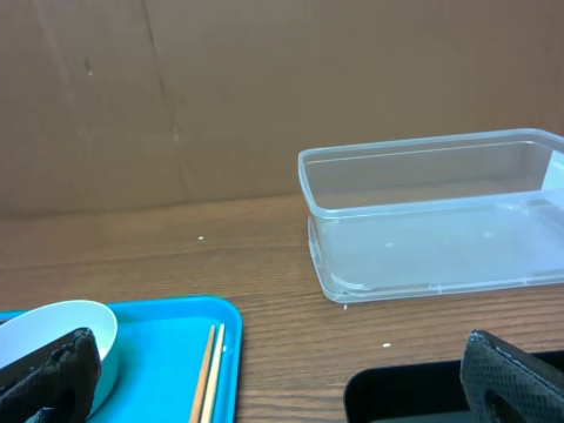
Operator: Can you tell how far the surface at x=183, y=253 is from the camera in cm?
Robot: ~50.5 cm
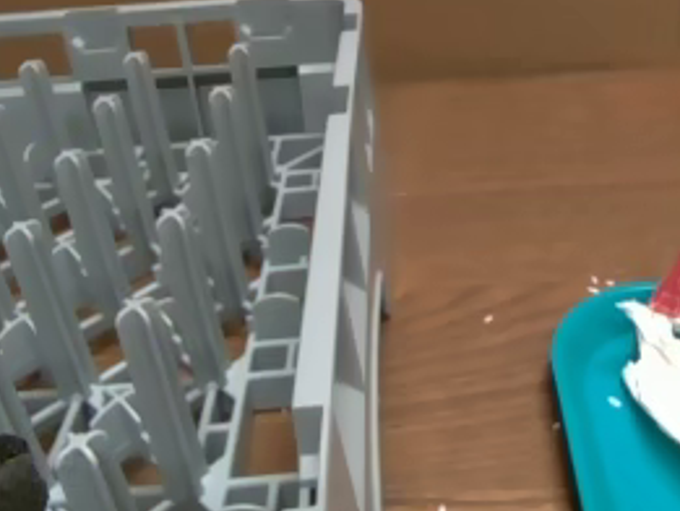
Operator: Can you tell how far the surface at x=595, y=358 is from the camera in cm?
Robot: ~34.3 cm
